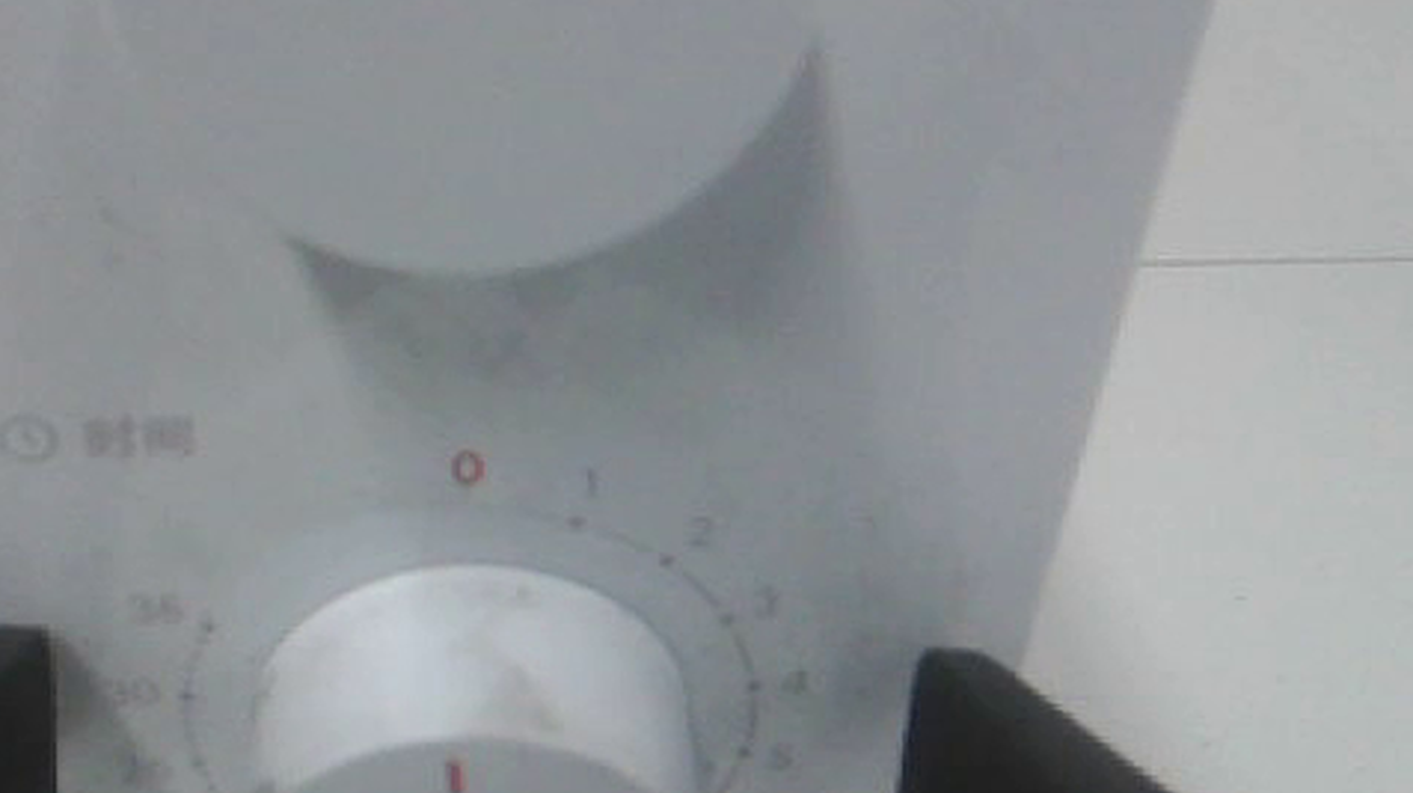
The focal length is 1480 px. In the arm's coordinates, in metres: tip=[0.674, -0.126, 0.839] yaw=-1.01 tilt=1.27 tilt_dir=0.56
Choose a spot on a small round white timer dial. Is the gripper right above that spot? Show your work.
Small round white timer dial: pixel (458, 782)
Spot straight below the gripper: (494, 742)
Gap right in the picture ≈ -0.003 m
Gap up in the picture ≈ -0.010 m
Picture right, in the arm's axes = (cos(yaw), sin(yaw)) = (cos(-1.01), sin(-1.01)) = (0.532, -0.847)
Picture up, in the arm's axes = (-sin(yaw), cos(yaw)) = (0.847, 0.532)
Move = gap right × picture right + gap up × picture up = -0.003 × (0.532, -0.847) + (-0.010) × (0.847, 0.532) = (-0.010, -0.003) m
Goal = tip + move = (0.674, -0.126) + (-0.010, -0.003) = (0.664, -0.129) m
Length of the move = √((-0.010)² + (-0.003)²) = 0.010 m
Lined up (within 0.02 m)? 0.010 < 0.02, so yes
